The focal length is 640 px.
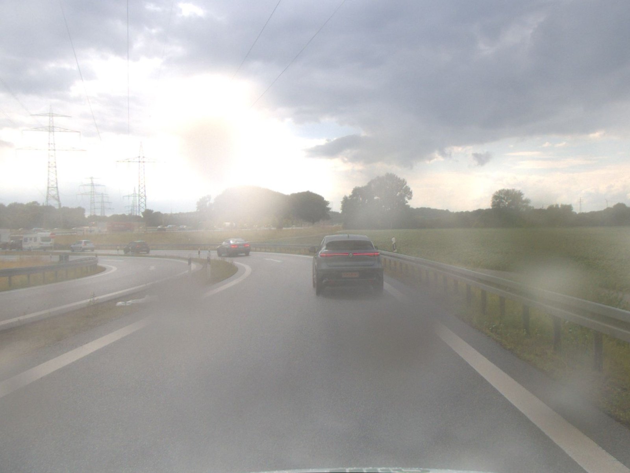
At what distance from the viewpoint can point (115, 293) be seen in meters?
18.9

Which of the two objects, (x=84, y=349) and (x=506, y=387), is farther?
(x=84, y=349)

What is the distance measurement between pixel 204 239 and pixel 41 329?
13972 mm

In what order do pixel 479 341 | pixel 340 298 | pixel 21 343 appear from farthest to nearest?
pixel 340 298, pixel 21 343, pixel 479 341

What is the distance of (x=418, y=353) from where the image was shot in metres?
8.11

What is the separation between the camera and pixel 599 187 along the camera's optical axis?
7489mm

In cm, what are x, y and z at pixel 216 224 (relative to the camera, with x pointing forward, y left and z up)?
(2539, 390, 45)

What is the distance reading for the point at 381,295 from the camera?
50.3 feet

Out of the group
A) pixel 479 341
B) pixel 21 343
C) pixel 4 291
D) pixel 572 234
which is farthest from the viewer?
pixel 4 291

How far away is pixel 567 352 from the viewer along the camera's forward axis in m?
8.16

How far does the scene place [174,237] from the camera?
25118mm

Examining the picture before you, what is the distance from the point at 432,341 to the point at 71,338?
17.9 ft

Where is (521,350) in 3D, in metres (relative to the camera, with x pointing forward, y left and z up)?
(8.40, -2.76, -1.45)

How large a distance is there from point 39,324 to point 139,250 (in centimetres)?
6568

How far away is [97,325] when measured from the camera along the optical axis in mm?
11175

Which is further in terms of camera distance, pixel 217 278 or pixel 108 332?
pixel 217 278

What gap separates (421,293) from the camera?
15.2 metres

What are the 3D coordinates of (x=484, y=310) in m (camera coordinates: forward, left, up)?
(12.49, -3.37, -1.40)

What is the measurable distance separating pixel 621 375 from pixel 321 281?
29.8 feet

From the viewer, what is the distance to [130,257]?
67582 mm

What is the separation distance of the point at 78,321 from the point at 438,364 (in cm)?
788

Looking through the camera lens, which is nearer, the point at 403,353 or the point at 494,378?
the point at 494,378

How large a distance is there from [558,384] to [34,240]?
276 feet
